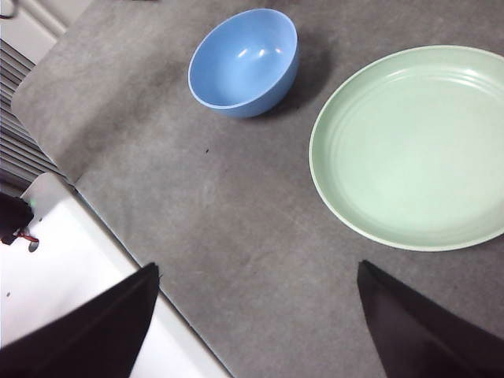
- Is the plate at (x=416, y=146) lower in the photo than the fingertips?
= no
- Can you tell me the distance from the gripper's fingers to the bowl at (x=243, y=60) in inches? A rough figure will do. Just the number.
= 15
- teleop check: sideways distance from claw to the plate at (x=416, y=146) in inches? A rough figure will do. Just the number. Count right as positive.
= 6
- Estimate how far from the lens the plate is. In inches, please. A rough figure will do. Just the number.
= 13
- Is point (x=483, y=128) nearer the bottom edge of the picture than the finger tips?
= no
